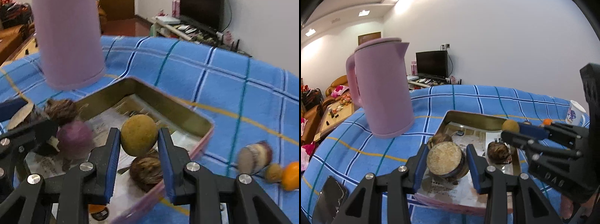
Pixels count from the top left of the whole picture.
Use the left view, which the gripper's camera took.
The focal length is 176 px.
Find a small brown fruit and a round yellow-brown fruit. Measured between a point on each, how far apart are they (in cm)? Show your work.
Small brown fruit: at (273, 173), depth ≈ 14.0 cm
Round yellow-brown fruit: at (139, 138), depth ≈ 10.9 cm
Difference in the image plane ≈ 17.2 cm
Depth difference = 14.0 - 10.9 = 3.1 cm
Straight-line distance = √(difference in the image plane² + depth difference²) = √(17.2² + 3.1²) = 17.5 cm
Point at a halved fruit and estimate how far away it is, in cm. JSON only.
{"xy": [254, 155], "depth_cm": 15.1}
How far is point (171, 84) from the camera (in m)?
0.300
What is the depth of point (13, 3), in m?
2.758
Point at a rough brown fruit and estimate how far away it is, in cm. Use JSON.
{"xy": [146, 170], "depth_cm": 15.2}
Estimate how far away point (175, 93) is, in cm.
28.9
